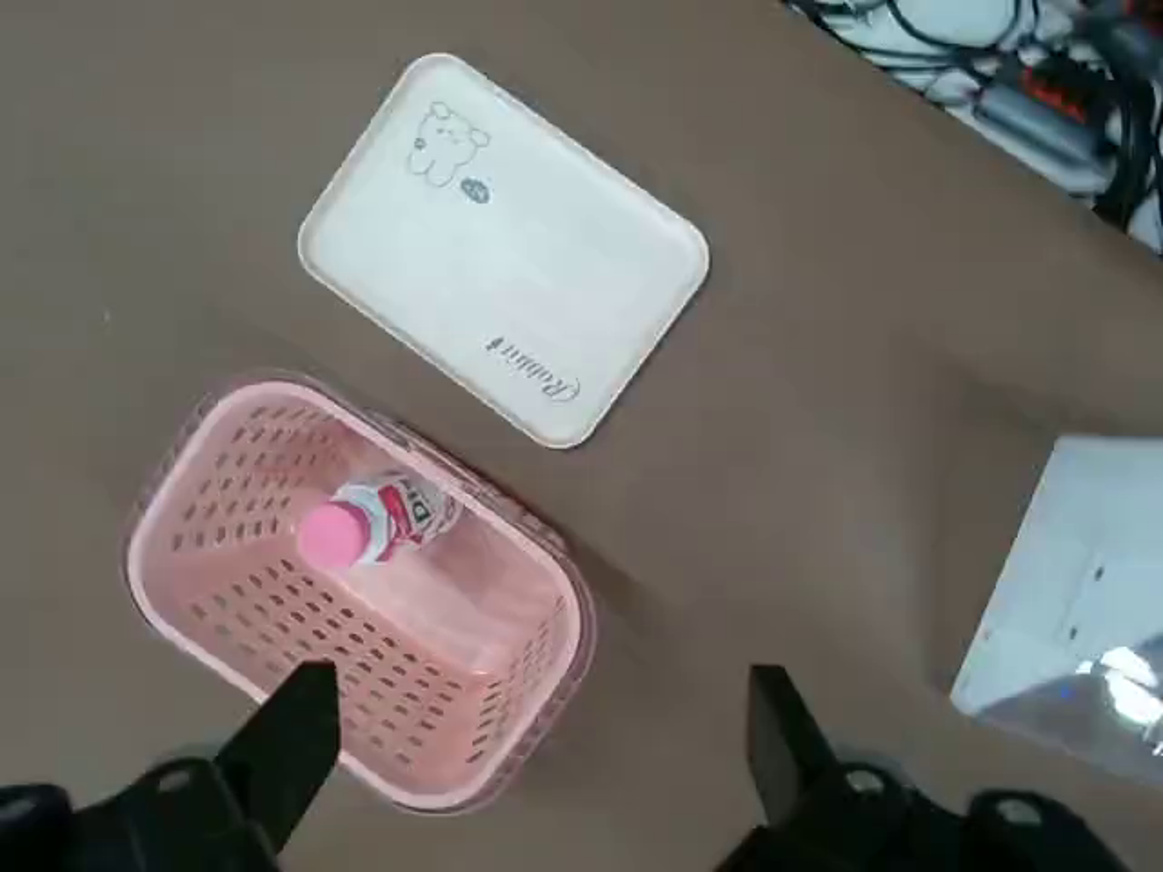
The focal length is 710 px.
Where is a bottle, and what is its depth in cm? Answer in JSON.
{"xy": [389, 513], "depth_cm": 45.4}
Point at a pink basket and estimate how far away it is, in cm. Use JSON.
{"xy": [458, 640], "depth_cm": 61.7}
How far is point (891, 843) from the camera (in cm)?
8.5
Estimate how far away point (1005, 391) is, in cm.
57.7
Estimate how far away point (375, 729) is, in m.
0.502
